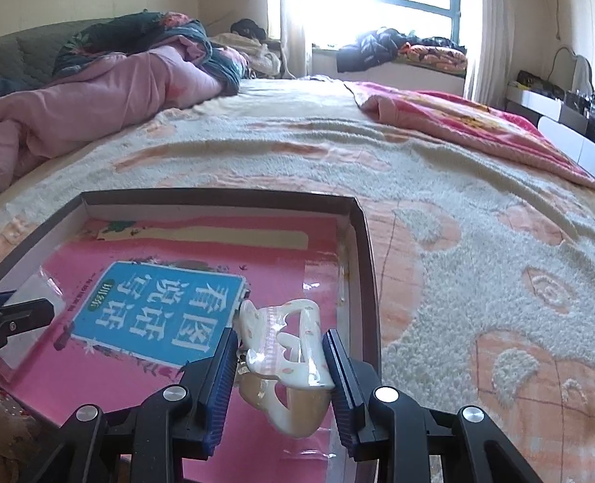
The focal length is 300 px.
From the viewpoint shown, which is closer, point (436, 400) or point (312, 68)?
point (436, 400)

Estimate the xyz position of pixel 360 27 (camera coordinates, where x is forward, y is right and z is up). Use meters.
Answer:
(2.287, 0.639, 2.081)

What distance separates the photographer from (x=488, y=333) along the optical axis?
175 mm

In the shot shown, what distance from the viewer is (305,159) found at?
16.49 inches

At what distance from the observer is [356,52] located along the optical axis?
2.189m

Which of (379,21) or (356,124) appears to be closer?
(356,124)

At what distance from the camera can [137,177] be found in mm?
397

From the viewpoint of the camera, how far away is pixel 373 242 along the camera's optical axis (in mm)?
264

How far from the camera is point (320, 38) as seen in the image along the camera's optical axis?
2.347 metres

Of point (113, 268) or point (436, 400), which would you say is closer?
point (436, 400)

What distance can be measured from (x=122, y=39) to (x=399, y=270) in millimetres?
1328

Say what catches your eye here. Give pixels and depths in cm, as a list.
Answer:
- pink book (127, 373): 14.2 cm
- shallow dark-walled box (367, 256): 18.6 cm

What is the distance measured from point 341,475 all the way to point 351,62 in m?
2.755

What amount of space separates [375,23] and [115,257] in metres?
3.135

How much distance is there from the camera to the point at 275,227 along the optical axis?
0.266 m

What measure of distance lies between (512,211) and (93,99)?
892 mm

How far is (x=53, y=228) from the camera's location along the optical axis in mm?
233

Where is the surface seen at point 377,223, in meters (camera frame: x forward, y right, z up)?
(0.291, 0.080, 0.019)
